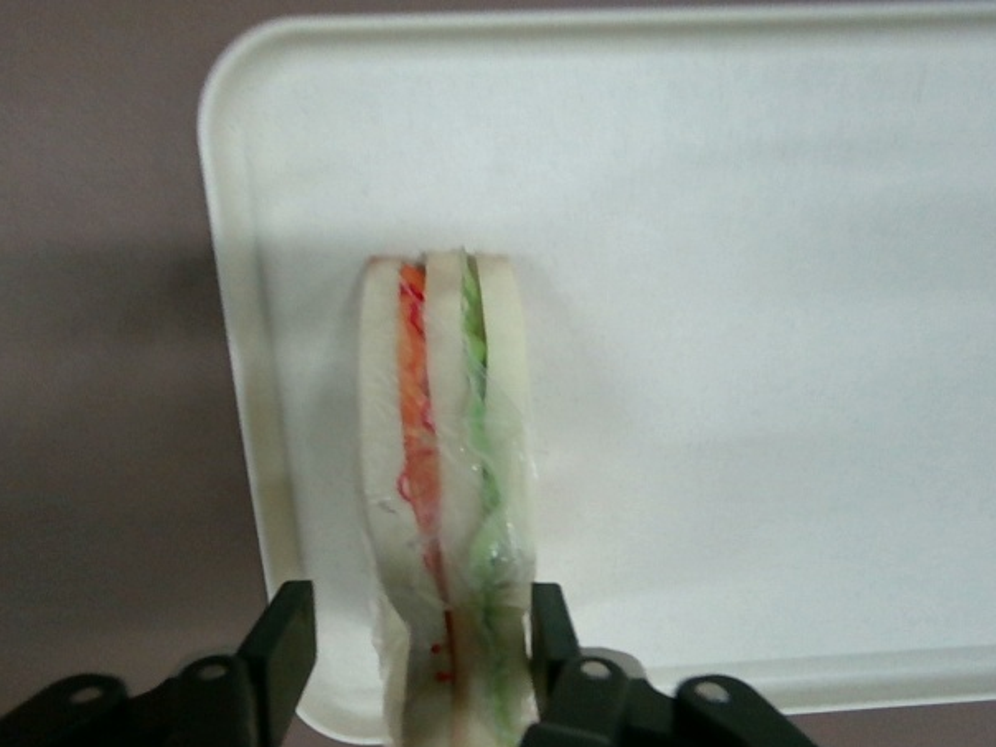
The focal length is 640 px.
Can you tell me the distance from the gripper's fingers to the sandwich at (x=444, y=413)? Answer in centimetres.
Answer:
5.1 centimetres.
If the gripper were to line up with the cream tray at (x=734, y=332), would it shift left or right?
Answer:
Right.
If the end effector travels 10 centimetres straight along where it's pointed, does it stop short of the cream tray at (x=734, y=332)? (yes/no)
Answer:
No.
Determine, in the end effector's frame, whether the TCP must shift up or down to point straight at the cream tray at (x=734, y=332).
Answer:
Up.
